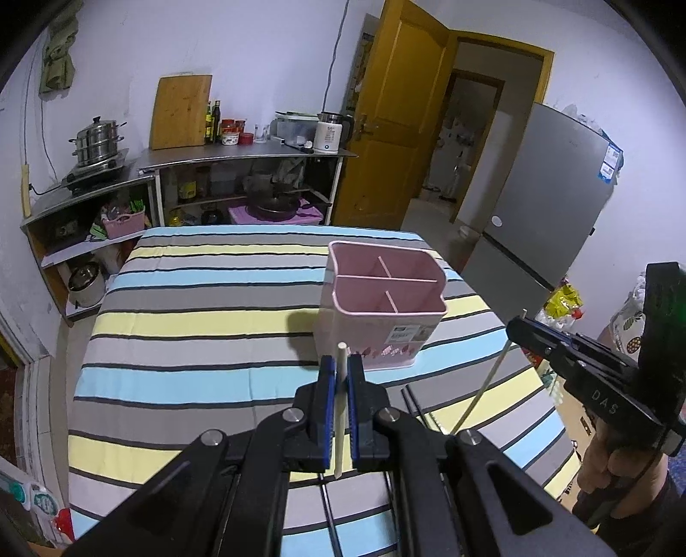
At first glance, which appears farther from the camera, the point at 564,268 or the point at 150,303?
the point at 564,268

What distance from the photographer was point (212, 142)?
119.2cm

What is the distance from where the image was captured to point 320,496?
0.697 feet

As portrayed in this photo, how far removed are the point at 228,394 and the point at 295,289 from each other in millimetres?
211

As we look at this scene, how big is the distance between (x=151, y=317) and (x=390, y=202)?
2011 mm

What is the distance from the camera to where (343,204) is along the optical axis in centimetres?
173.1

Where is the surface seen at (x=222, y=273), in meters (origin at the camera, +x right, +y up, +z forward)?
(-0.203, 0.037, 0.428)

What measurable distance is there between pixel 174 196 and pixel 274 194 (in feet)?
1.938

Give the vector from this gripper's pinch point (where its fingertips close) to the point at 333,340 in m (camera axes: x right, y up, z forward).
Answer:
(-0.006, -0.019, 0.177)

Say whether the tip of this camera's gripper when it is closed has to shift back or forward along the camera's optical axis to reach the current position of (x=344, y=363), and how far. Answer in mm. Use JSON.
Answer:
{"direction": "back", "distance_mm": 20}

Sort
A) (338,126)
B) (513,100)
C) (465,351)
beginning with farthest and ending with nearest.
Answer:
(513,100) → (338,126) → (465,351)

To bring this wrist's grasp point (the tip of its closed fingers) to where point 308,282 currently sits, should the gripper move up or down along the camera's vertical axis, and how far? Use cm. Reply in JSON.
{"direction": "up", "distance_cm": 5.6}

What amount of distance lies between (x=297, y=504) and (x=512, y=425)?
0.328m

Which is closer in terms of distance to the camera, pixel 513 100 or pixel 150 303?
pixel 150 303

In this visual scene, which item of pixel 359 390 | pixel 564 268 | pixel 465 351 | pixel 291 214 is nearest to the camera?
pixel 359 390

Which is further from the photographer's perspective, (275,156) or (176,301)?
(275,156)

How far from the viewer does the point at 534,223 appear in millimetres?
937

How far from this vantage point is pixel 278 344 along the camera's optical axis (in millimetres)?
349

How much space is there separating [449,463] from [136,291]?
1.536 ft

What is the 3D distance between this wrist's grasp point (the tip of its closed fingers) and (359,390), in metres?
0.039

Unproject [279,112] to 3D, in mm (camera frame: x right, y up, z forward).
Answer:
(-350, 1063, 1243)

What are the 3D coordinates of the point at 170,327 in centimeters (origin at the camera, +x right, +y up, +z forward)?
(-24.1, -4.7, 32.0)

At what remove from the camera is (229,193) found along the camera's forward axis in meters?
1.407

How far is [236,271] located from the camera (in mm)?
443

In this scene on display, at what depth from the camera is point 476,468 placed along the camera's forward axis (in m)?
0.051

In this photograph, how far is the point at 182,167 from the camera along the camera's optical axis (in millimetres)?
1139

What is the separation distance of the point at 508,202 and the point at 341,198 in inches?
41.62
